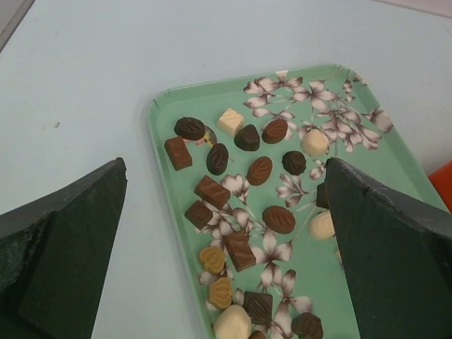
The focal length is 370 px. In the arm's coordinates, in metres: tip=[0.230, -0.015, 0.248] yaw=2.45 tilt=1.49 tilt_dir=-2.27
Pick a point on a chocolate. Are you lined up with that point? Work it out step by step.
Chocolate: pixel (208, 189)
Where the gripper would land, going straight down: (188, 284)
Gap right in the image ≈ 0.015 m
Gap up in the image ≈ 0.093 m
Image right, in the arm's axes = (cos(yaw), sin(yaw)) = (cos(2.45), sin(2.45)) = (-0.770, 0.638)
Image up, in the arm's axes = (-sin(yaw), cos(yaw)) = (-0.638, -0.770)
Move = gap right × image right + gap up × image up = 0.015 × (-0.770, 0.638) + 0.093 × (-0.638, -0.770) = (-0.071, -0.062) m
Goal = tip + move = (0.230, -0.015) + (-0.071, -0.062) = (0.159, -0.077) m
Length of the move = √((-0.071)² + (-0.062)²) = 0.094 m
Lined up (within 0.02 m)? 0.094 ≥ 0.02, so no
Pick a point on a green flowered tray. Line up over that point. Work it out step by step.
Green flowered tray: pixel (329, 98)
Where the gripper would land, going straight down: (188, 284)
Gap right in the image ≈ 0.179 m
Gap up in the image ≈ 0.245 m
Image right, in the arm's axes = (cos(yaw), sin(yaw)) = (cos(2.45), sin(2.45)) = (-0.770, 0.638)
Image up, in the arm's axes = (-sin(yaw), cos(yaw)) = (-0.638, -0.770)
Move = gap right × image right + gap up × image up = 0.179 × (-0.770, 0.638) + 0.245 × (-0.638, -0.770) = (-0.294, -0.074) m
Goal = tip + move = (0.230, -0.015) + (-0.294, -0.074) = (-0.064, -0.089) m
Length of the move = √((-0.294)² + (-0.074)²) = 0.303 m
Lined up to begin with (within 0.02 m)? 0.303 ≥ 0.02, so no
